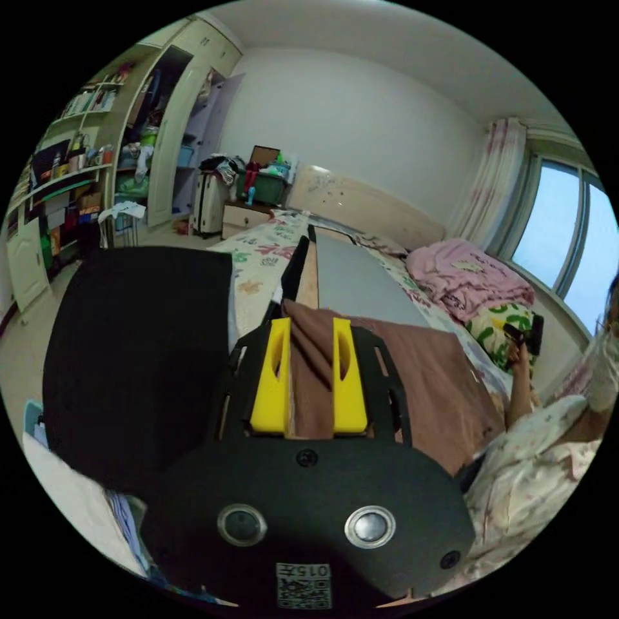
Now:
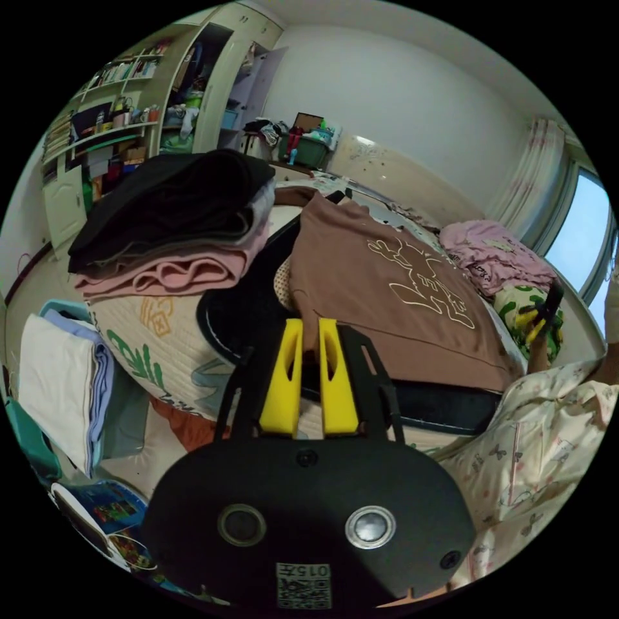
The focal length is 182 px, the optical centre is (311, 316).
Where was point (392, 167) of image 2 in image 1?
[351, 196]
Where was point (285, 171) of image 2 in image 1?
[244, 212]
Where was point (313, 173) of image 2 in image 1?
[273, 212]
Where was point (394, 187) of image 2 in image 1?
[354, 216]
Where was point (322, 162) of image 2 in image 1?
[281, 197]
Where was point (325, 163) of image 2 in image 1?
[284, 198]
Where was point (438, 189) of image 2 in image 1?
[398, 211]
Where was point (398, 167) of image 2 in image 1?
[357, 194]
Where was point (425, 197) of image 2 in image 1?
[386, 221]
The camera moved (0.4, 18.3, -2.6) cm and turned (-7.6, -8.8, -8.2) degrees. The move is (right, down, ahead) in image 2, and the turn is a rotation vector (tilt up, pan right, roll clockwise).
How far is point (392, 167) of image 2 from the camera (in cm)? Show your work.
In image 1: (351, 196)
Lens distortion: too large to triangulate
Estimated depth ≈ 153.3 cm
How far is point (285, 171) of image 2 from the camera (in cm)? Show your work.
In image 1: (244, 212)
Lens distortion: too large to triangulate
Estimated depth ≈ 145.2 cm
